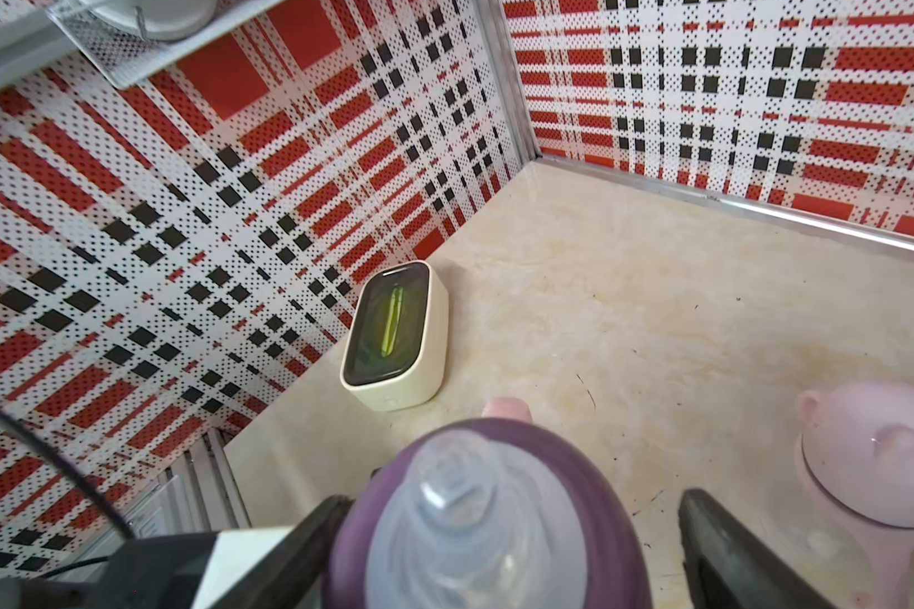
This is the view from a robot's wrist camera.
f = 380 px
How much do the fingers need to go left or right to get in line with the capped pink bottle at 889,465? Say it as you would aloud.

one hundred eighty-four millimetres right

